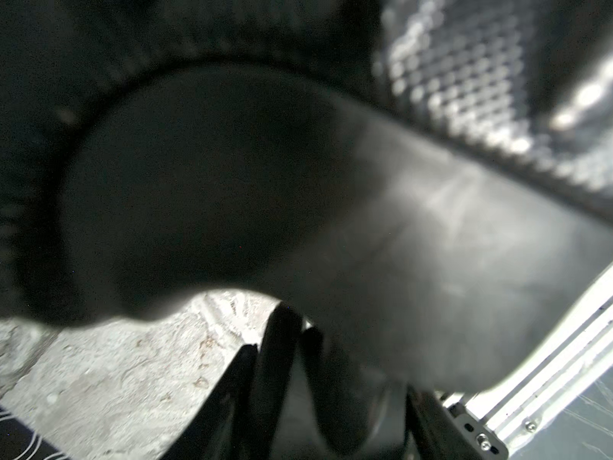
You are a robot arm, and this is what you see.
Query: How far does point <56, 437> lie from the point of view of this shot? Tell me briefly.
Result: The estimated depth of point <56, 437> from the camera is 31.6 cm.
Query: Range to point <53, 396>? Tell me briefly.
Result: Looking through the camera, point <53, 396> is about 30.5 cm away.
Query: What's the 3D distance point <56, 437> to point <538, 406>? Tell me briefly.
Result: The segment joining point <56, 437> and point <538, 406> has a length of 51.6 cm.
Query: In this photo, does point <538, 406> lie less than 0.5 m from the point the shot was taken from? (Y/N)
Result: Y
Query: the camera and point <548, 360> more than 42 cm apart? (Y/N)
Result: N
